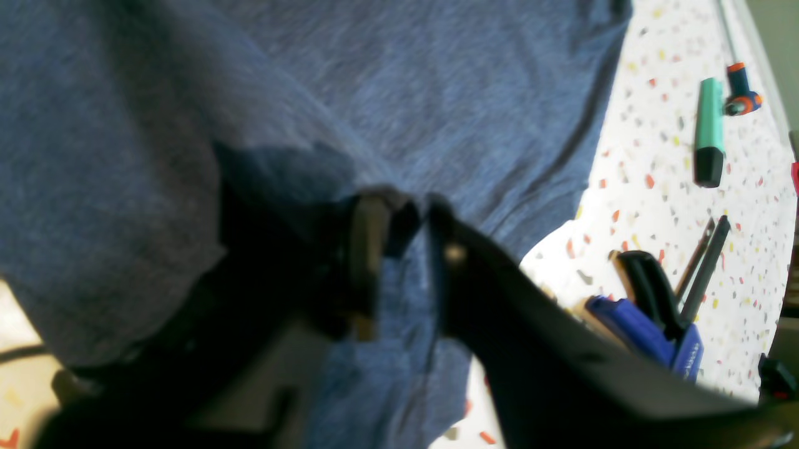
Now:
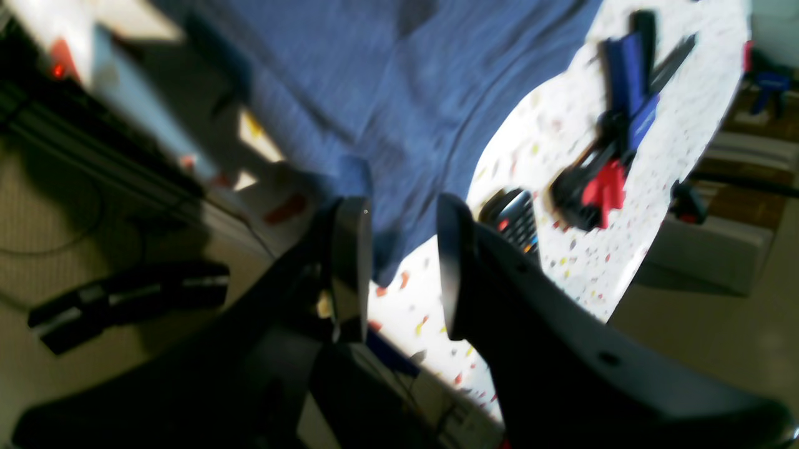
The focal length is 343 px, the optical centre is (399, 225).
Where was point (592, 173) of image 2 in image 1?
out of view
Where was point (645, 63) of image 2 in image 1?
[655, 302]
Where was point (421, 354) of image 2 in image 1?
out of view
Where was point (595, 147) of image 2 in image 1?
hidden
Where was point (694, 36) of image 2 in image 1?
[716, 217]
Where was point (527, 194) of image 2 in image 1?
out of view
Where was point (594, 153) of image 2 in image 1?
hidden
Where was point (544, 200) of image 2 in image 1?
out of view
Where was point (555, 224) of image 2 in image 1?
out of view
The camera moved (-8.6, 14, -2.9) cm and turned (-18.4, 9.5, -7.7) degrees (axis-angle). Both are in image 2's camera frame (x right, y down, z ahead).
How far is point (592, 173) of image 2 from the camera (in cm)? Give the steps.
In image 1: out of view, so can't triangulate
Depth ~ 30.2 cm
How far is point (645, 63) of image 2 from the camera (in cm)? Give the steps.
In image 1: (655, 302)
Lens distortion: small
Without the rotation = (655, 302) rotated by (18.4, -9.5, 7.7) degrees = (566, 214)
Parallax in y = 214 - 63 = 151 px
Pixels from centre = 214 - 225 = -11 px
Depth = (focal length * move down - pixels from centre * move ahead) / parallax = (343 * 14 - (-11) * (-2.9)) / 151 = (4802 - 31.9) / 151 = 4770.1 / 151 = 31.6 cm
